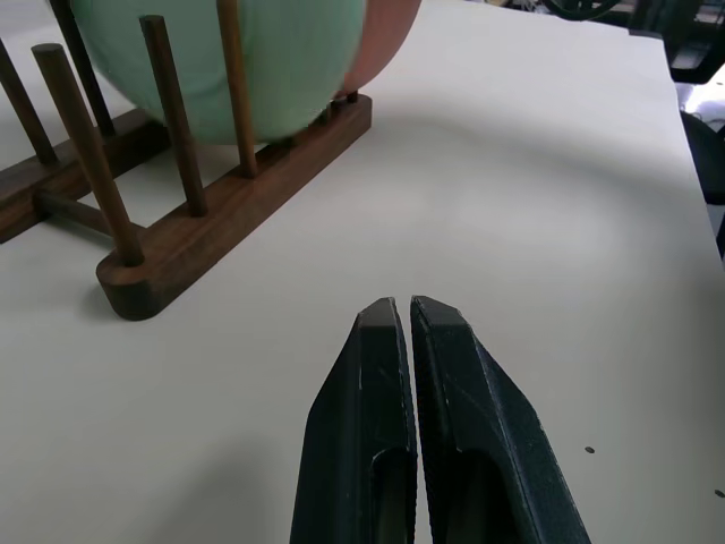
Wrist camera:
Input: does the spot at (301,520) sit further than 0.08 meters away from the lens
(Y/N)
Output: N
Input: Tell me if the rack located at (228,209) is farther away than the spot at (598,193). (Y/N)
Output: N
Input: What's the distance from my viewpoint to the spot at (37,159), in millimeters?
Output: 230 millimeters or so.
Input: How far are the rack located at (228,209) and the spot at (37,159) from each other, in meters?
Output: Close to 0.115 meters.
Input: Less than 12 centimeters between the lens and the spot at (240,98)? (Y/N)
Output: N
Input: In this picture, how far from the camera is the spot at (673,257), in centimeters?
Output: Its depth is about 21.7 centimeters.
